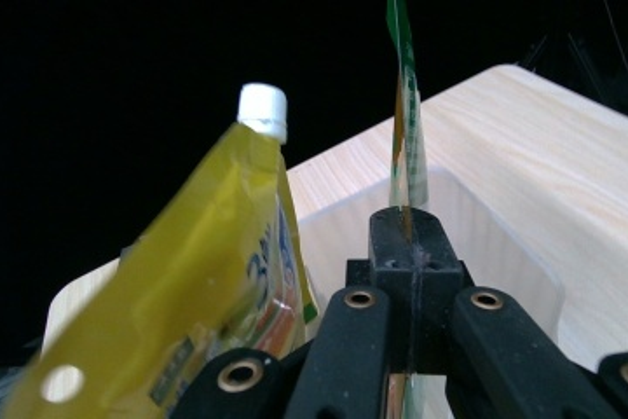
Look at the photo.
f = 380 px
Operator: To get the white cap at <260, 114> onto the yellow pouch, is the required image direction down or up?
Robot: down
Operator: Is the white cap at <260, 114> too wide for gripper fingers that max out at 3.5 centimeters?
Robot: no
